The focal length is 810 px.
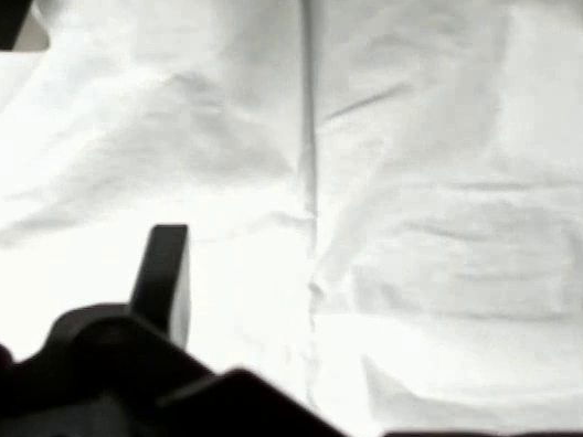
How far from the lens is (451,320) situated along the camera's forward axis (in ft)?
0.775

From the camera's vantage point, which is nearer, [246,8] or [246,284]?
[246,8]

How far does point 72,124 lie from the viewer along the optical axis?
19.7 centimetres

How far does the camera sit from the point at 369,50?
0.197 metres

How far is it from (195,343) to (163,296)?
10.5cm

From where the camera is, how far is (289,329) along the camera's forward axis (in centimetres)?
23.2

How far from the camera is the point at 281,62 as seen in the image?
196mm

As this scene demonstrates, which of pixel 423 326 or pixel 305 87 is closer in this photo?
pixel 305 87

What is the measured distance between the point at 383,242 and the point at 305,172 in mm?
31

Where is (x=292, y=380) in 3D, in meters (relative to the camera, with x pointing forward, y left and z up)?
(0.241, 0.000, -0.047)

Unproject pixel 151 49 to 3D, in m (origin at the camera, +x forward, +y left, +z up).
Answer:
(0.191, 0.034, 0.041)

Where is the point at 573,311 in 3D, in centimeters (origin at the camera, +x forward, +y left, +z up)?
(23.8, -8.0, -2.6)

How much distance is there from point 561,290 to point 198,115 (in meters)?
0.115

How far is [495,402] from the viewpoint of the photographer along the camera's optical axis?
251mm

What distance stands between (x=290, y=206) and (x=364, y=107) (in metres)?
0.033

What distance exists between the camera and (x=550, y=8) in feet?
0.645

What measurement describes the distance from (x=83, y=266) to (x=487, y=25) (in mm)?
121

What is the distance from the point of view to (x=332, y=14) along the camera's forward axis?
19.1 cm

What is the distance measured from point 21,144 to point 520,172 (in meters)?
0.129

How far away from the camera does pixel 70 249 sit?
213 mm

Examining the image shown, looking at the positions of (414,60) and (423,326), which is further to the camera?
(423,326)
